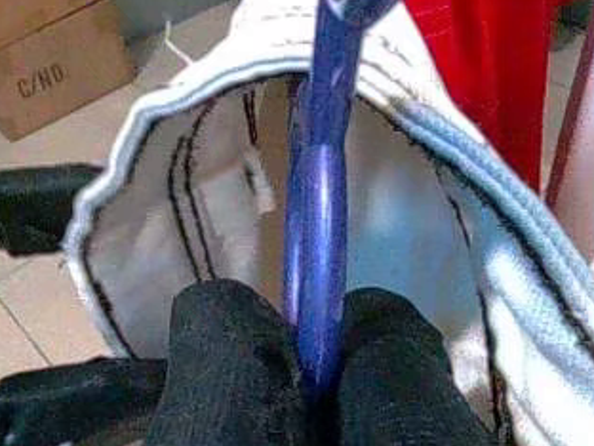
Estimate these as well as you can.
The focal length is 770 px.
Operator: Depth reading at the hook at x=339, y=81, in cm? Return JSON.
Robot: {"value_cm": 7.9}
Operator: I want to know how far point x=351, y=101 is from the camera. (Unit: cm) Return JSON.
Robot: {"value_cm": 8.2}
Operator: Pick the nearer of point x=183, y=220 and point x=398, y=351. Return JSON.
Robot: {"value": "point x=398, y=351"}
